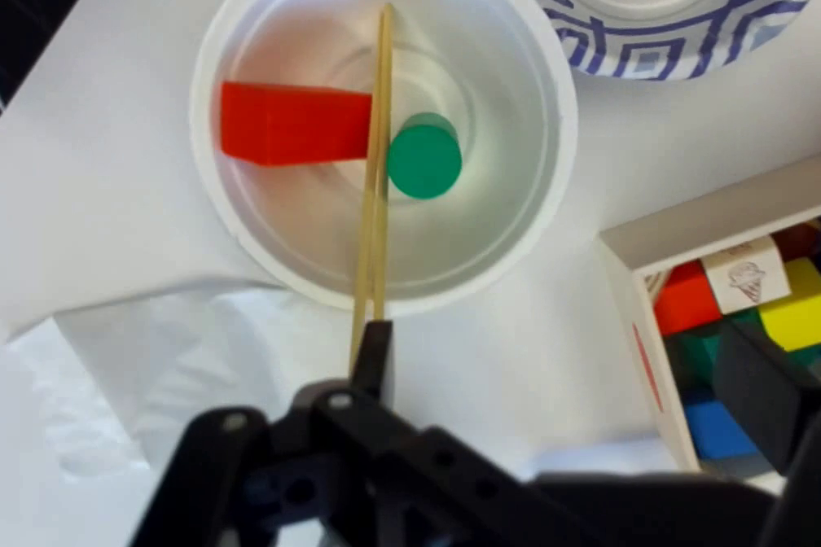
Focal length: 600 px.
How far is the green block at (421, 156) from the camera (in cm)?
25.6
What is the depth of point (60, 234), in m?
0.307
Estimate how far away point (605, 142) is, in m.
0.297
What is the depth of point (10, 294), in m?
0.318
